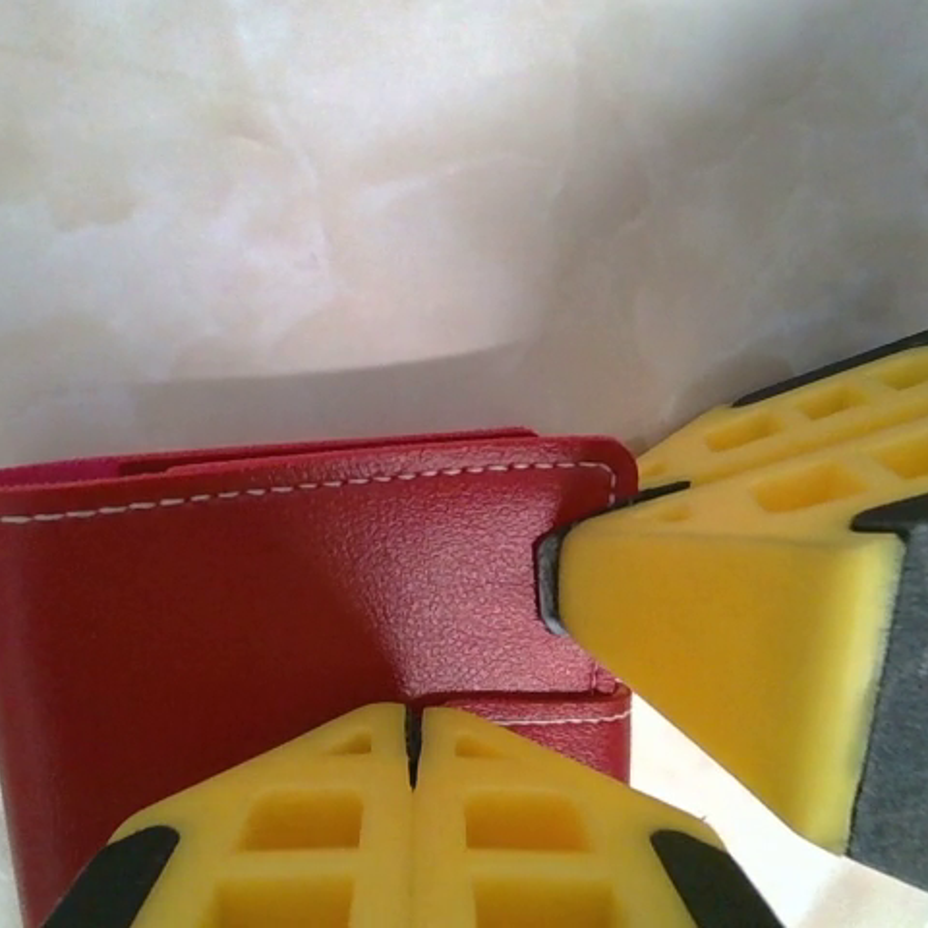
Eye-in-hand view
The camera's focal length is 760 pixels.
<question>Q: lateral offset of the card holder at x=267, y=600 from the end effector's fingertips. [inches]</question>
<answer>0.7 inches left</answer>
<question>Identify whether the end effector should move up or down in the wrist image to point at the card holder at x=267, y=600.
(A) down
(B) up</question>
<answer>B</answer>
